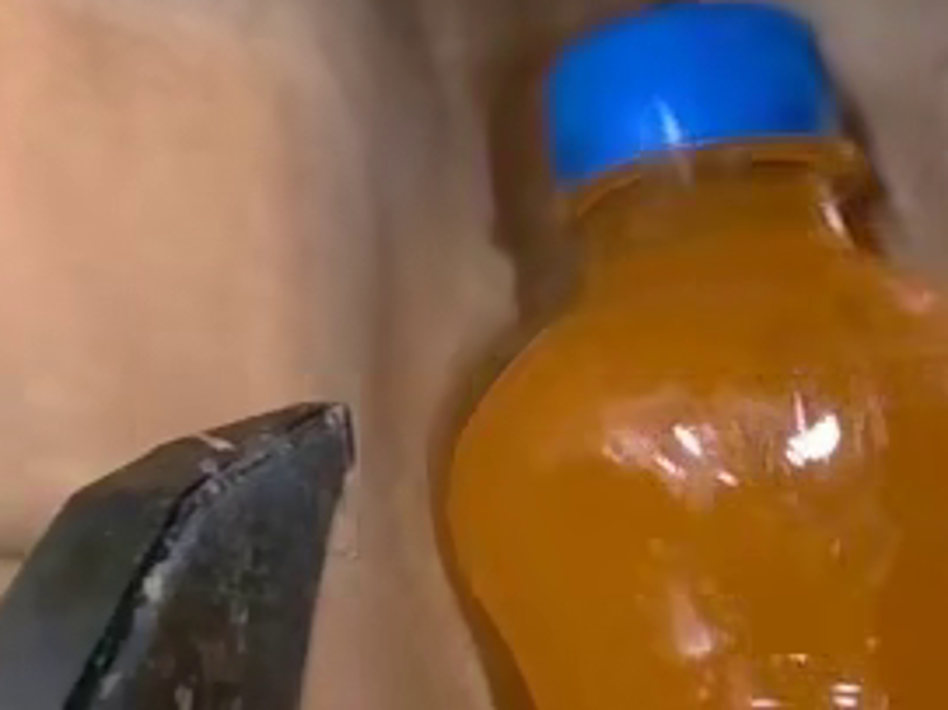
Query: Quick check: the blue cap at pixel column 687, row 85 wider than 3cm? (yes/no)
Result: no
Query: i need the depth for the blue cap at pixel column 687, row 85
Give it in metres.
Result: approximately 0.129m
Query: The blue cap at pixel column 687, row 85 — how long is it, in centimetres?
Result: approximately 2.7cm
